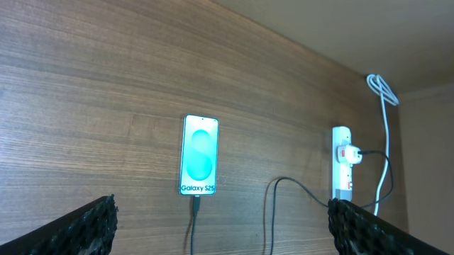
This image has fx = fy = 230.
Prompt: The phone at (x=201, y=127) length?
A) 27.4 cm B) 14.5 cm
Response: B

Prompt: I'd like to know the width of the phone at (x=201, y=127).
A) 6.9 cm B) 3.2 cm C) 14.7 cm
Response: A

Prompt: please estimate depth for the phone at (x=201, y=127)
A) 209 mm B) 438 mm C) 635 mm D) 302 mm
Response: B

